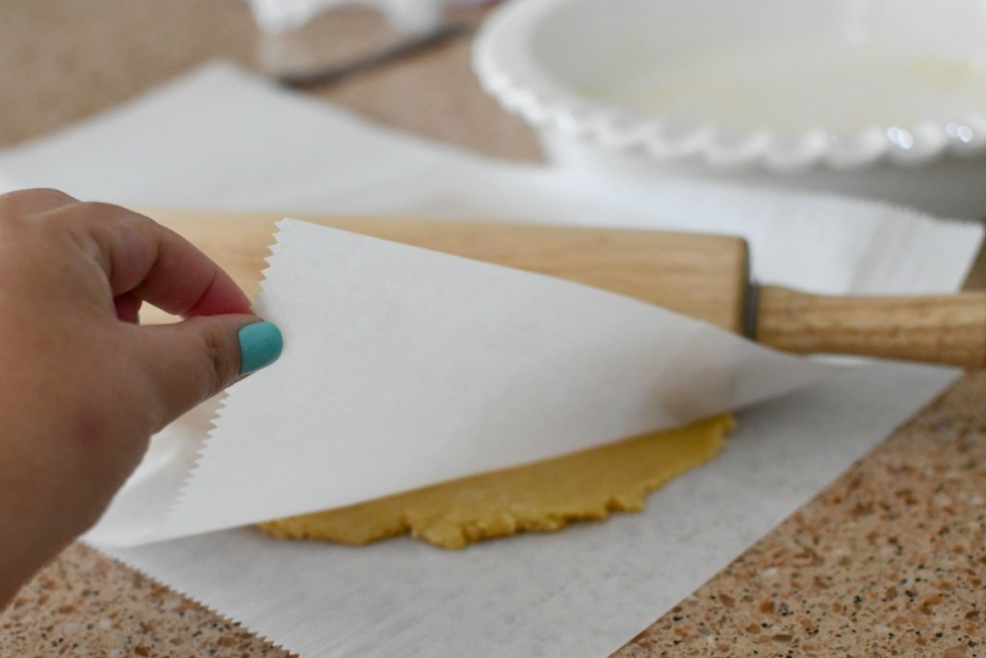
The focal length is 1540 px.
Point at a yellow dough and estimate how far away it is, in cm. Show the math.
Location: (520, 494)
Edge pixels: (268, 534), (721, 447)
Apparent span = sqrt((721 - 268)**2 + (534 - 447)**2) = 461 px
Physical span ~ 18.5 cm
Distance = focal length * physical span / apparent span = 1540 * 18.5 / 461 = 61.8 cm
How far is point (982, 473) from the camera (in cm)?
62.5
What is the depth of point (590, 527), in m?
0.61
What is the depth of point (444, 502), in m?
0.62
